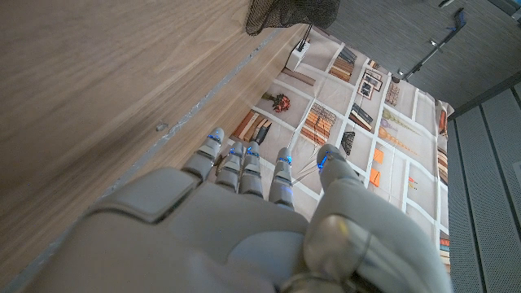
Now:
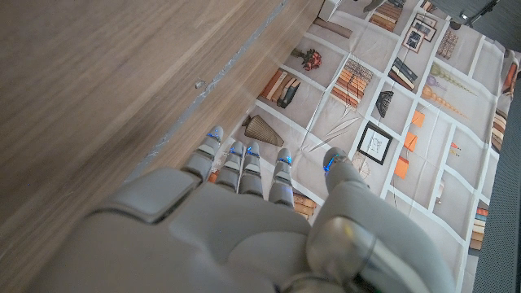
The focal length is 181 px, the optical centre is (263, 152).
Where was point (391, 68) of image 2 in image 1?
[351, 112]
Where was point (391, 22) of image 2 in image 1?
[347, 74]
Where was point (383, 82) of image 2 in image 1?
[345, 124]
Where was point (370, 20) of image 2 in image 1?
[330, 72]
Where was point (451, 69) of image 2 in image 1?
[398, 114]
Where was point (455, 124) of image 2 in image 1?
[409, 161]
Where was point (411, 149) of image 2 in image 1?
[376, 184]
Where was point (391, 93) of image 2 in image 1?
[353, 133]
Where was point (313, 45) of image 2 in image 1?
[281, 91]
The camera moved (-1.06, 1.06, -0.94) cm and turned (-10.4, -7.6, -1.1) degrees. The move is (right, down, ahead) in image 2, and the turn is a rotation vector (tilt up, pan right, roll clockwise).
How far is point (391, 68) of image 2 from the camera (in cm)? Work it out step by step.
Same point in image 1: (351, 112)
Lens distortion: small, but non-square pixels can throw off triangulation
Estimated depth ≈ 69.4 cm
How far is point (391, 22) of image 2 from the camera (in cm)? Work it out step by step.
Same point in image 1: (347, 74)
Lens distortion: small, but non-square pixels can throw off triangulation
Estimated depth ≈ 76.6 cm
